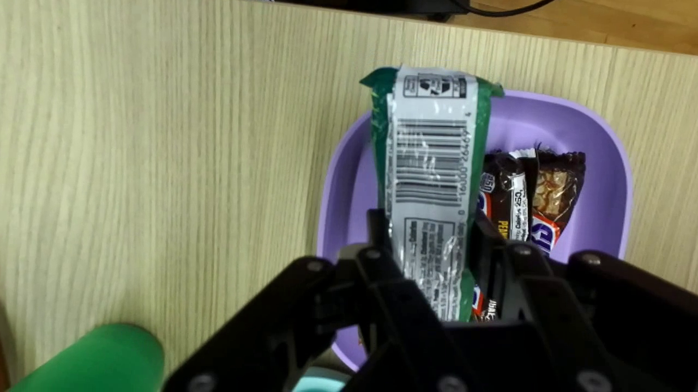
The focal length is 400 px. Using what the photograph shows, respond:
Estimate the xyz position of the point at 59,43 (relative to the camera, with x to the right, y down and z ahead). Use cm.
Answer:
(-16.2, -8.1, 21.9)

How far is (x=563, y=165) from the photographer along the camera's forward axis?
0.23m

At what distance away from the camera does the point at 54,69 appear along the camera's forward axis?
221 mm

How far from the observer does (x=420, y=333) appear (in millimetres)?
81

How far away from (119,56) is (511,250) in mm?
226

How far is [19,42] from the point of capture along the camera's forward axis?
0.713 feet

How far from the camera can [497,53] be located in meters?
0.24

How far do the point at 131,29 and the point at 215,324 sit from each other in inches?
7.23

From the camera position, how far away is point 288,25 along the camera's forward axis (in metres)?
0.23

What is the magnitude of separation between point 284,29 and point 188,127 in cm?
8.0

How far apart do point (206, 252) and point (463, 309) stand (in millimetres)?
162

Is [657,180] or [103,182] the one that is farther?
[657,180]

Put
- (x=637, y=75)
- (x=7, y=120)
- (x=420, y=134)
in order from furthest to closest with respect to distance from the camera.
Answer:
(x=637, y=75)
(x=7, y=120)
(x=420, y=134)

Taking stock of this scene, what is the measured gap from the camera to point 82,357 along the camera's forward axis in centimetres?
21.1

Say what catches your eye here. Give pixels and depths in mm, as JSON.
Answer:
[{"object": "purple plate", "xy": [607, 212], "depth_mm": 248}, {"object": "green-wrapped bar", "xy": [431, 158], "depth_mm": 145}]

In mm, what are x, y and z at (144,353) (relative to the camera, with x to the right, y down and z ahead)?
(-125, 97, 238)

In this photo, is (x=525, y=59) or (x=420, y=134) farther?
(x=525, y=59)

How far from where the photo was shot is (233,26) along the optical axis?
0.740 ft
